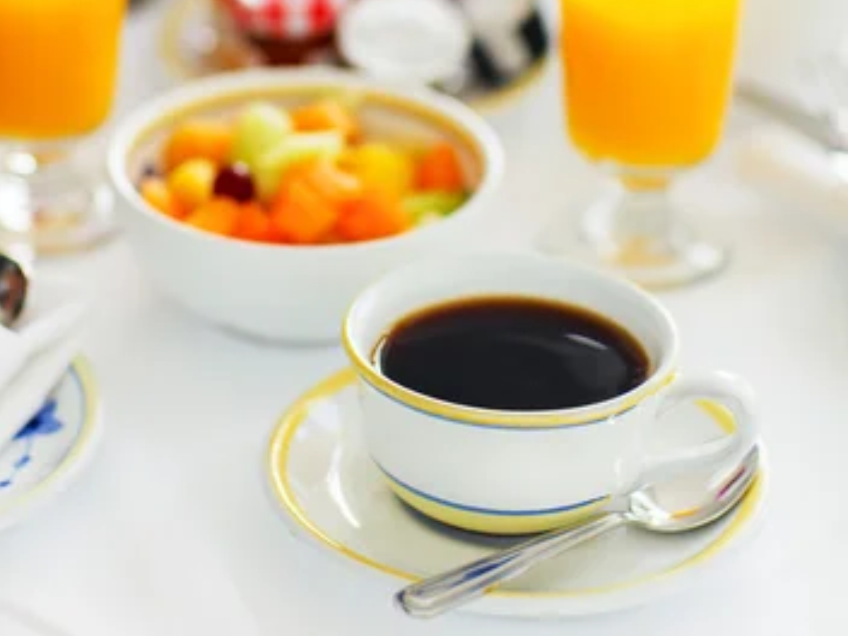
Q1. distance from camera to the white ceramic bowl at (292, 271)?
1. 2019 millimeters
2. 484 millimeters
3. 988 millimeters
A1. 3.

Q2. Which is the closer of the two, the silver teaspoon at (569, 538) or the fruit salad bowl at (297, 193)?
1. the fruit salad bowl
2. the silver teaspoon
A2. 2.

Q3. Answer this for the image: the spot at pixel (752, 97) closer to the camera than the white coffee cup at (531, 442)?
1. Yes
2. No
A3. 2.

